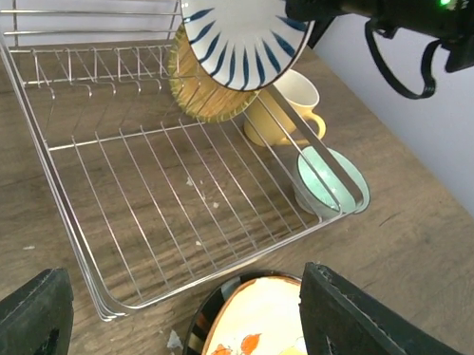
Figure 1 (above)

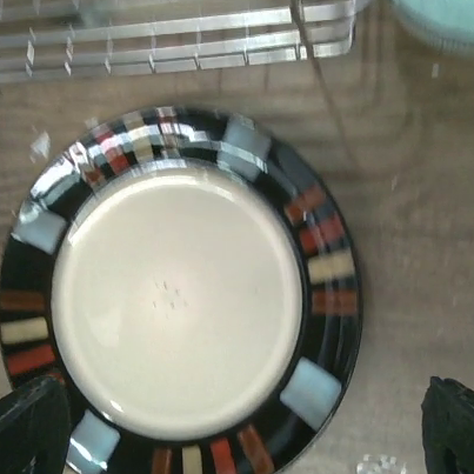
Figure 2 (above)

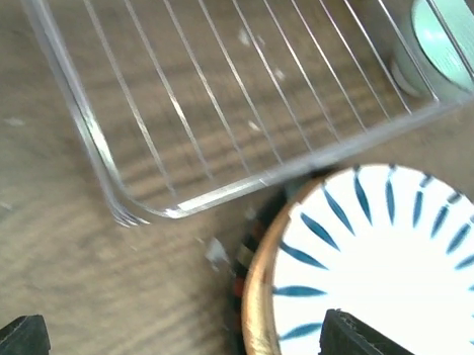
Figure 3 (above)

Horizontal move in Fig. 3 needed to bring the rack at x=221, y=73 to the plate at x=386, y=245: right.
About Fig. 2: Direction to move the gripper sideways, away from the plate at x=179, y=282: right.
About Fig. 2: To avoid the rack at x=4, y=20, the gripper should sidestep right.
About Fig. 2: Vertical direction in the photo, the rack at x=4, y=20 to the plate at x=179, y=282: down.
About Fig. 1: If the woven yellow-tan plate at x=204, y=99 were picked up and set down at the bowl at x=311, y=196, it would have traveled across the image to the right.
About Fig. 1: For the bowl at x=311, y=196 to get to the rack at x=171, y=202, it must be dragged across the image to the left.
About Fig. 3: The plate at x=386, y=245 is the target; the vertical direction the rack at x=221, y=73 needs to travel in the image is down.
